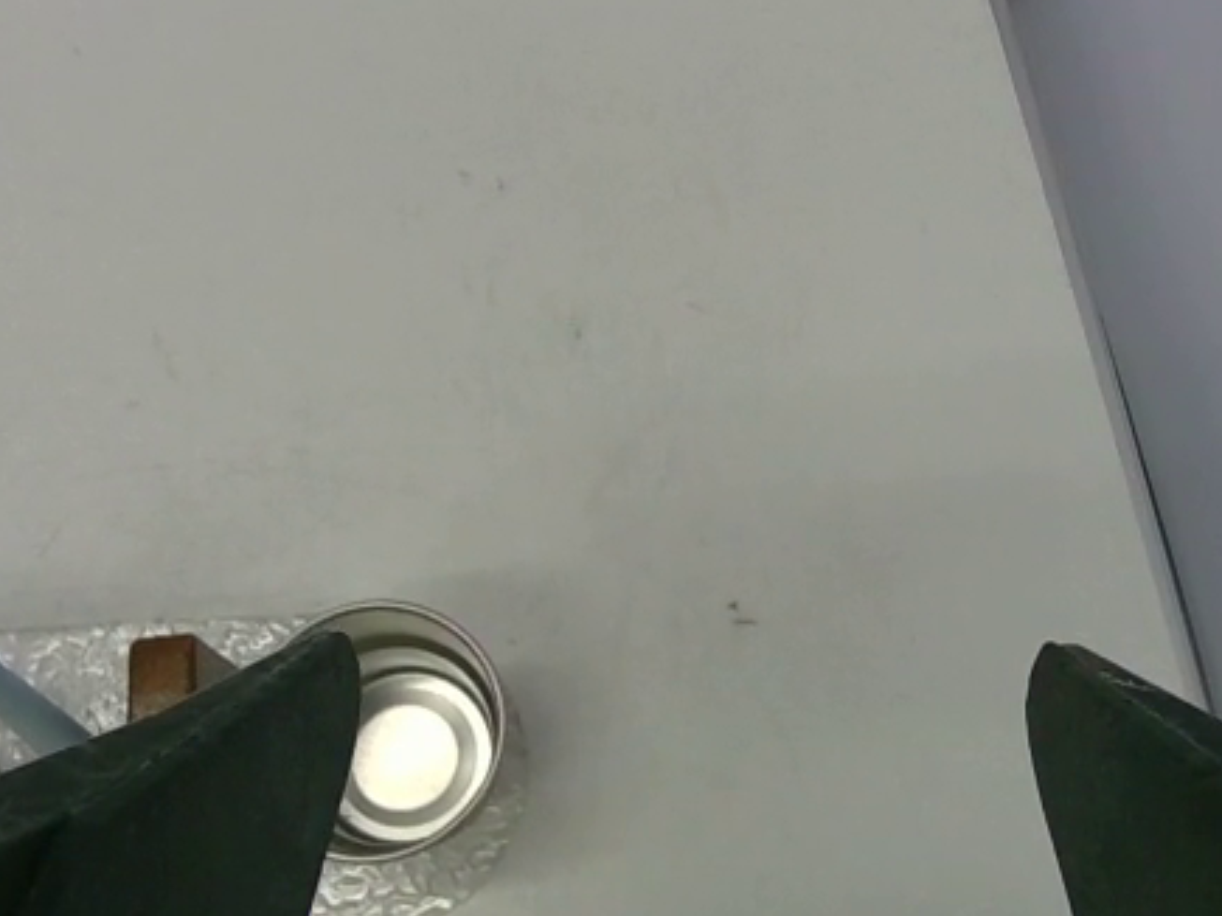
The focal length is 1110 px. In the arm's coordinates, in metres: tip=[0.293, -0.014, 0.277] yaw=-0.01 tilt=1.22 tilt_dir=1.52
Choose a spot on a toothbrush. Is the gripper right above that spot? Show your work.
Toothbrush: at (37, 726)
Spot straight below the gripper: (611, 823)
Error right in the image ≈ -0.179 m
Error up in the image ≈ 0.020 m
Image right, in the arm's axes = (cos(yaw), sin(yaw)) = (cos(-0.01), sin(-0.01)) = (1.000, -0.010)
Image up, in the arm's axes = (-sin(yaw), cos(yaw)) = (0.010, 1.000)
Move = error right · image right + error up · image up = -0.179 · (1.000, -0.010) + 0.020 · (0.010, 1.000) = (-0.179, 0.022) m
Target = tip + move = (0.293, -0.014) + (-0.179, 0.022) = (0.114, 0.008) m
Length of the move = √((-0.179)² + 0.022²) = 0.180 m
Lined up (within 0.02 m)? 0.180 ≥ 0.02, so no
